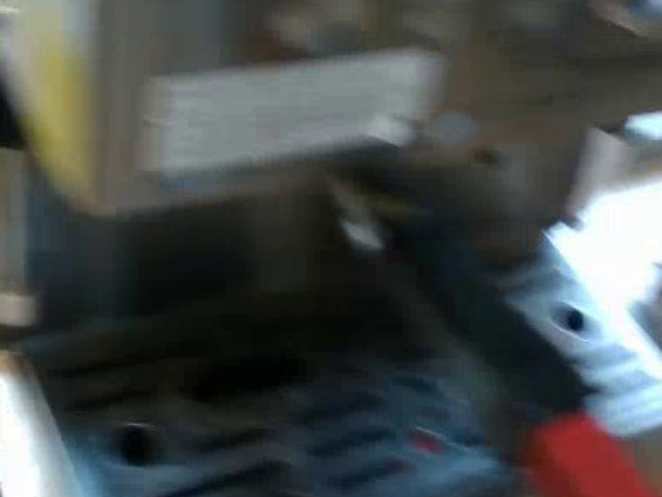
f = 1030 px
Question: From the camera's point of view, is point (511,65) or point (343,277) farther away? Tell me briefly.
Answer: Farther: point (343,277)

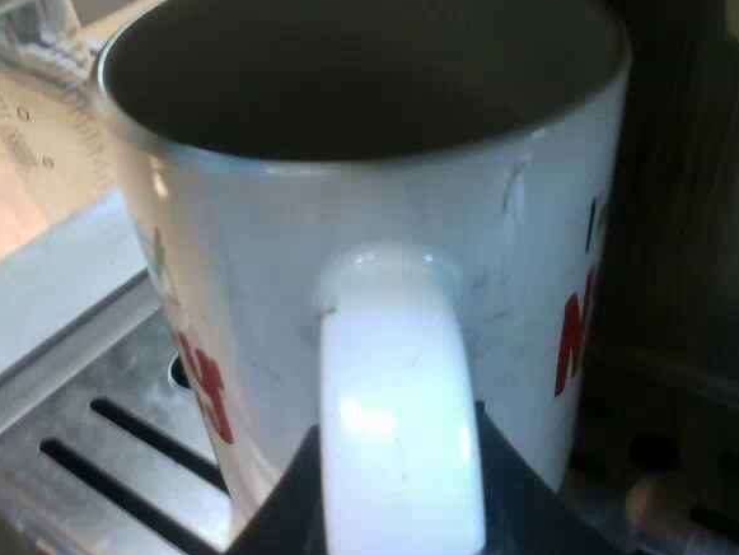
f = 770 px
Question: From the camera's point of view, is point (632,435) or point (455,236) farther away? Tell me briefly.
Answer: Farther: point (632,435)

